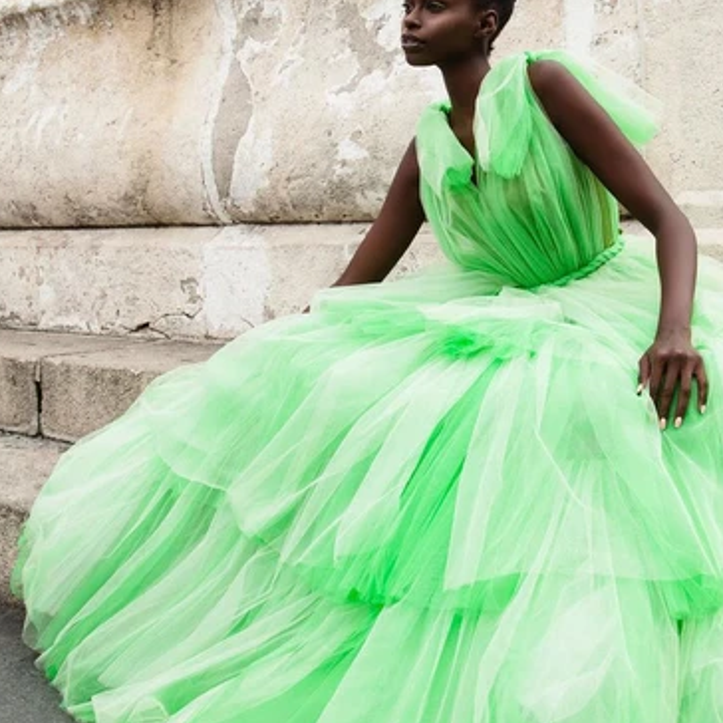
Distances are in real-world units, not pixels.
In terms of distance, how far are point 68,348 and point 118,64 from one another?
3.85 feet

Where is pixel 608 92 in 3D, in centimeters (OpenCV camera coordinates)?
(50, -54, 227)

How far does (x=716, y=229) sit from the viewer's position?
301cm

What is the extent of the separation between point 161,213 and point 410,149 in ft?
5.74

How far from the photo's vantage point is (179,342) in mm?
3927

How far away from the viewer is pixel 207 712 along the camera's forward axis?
1.86 meters

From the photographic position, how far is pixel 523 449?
180 centimetres

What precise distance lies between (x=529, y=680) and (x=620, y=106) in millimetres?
1238

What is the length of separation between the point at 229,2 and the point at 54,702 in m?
2.50

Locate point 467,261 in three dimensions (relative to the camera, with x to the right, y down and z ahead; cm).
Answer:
(23, -22, 248)

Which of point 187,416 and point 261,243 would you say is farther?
point 261,243

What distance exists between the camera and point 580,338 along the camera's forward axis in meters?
1.98

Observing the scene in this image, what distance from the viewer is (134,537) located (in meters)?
2.40

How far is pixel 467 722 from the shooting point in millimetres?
1550

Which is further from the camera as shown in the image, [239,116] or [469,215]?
[239,116]

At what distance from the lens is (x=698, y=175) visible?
3.03 m

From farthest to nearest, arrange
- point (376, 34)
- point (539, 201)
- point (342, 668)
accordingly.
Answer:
point (376, 34) → point (539, 201) → point (342, 668)

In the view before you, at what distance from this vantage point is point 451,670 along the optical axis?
5.39ft

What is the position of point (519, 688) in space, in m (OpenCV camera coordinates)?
(0.21, 0.42, 1.49)

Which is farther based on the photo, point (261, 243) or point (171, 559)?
point (261, 243)

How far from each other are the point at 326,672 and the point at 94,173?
280 cm

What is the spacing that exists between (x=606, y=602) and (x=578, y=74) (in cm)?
112

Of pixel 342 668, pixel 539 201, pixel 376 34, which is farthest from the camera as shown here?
pixel 376 34
